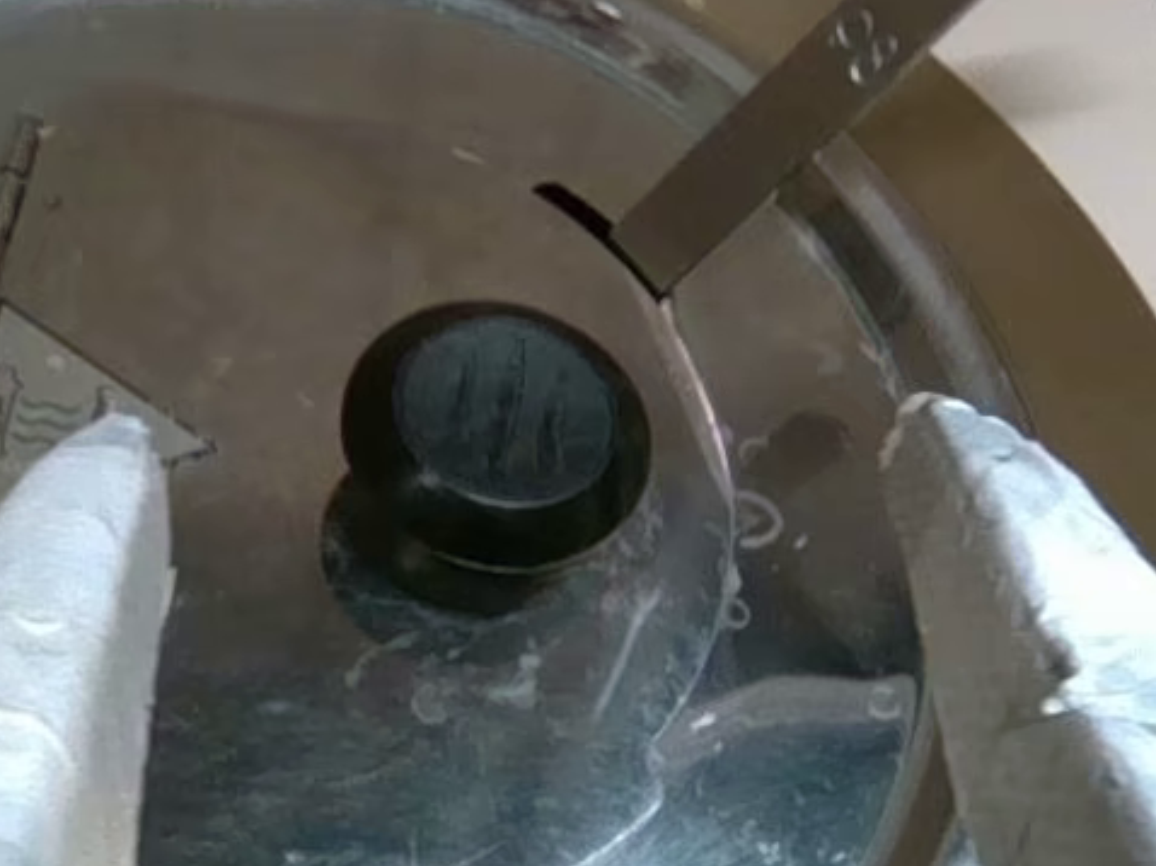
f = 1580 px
Tell me if the black knob at pixel <494, 419> would slide into a 5.7 cm opening without touching the sides.
Answer:
yes
